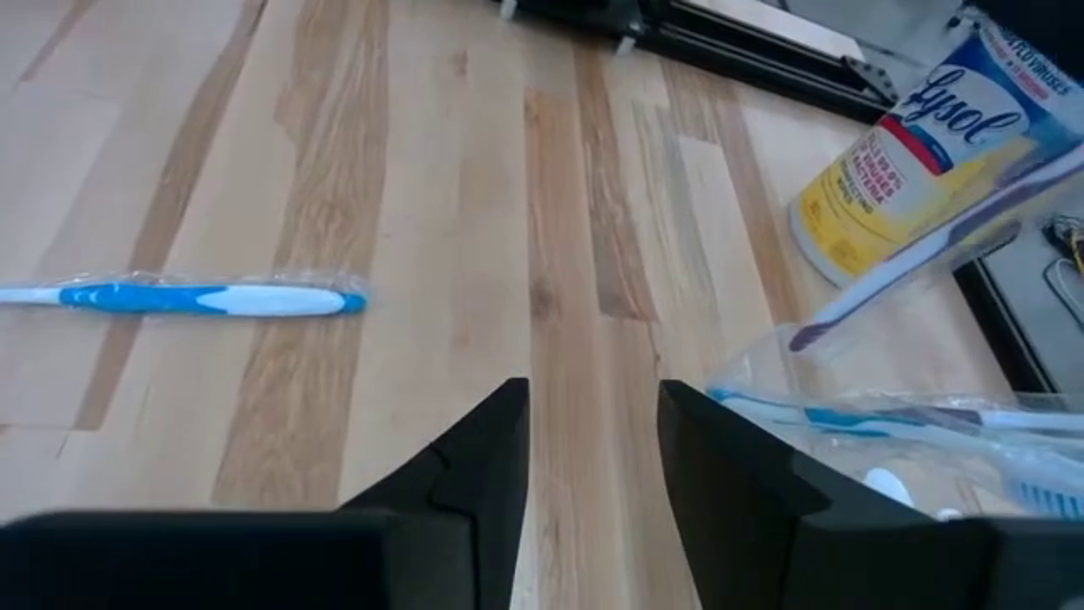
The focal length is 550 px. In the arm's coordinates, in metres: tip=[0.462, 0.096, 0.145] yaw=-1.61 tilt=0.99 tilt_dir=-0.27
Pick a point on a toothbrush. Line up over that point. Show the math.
Toothbrush: pixel (114, 297)
Going straight down, the gripper lands at: (445, 546)
Gap right in the image ≈ -0.151 m
Gap up in the image ≈ 0.086 m
Image right, in the arm's axes = (cos(yaw), sin(yaw)) = (cos(-1.61), sin(-1.61)) = (-0.039, -0.999)
Image up, in the arm's axes = (-sin(yaw), cos(yaw)) = (0.999, -0.039)
Move = gap right × image right + gap up × image up = -0.151 × (-0.039, -0.999) + 0.086 × (0.999, -0.039) = (0.092, 0.147) m
Goal = tip + move = (0.462, 0.096) + (0.092, 0.147) = (0.554, 0.243) m
Length of the move = √(0.092² + 0.147²) = 0.173 m
Lined up before moving (within 0.02 m)? 0.173 ≥ 0.02, so no
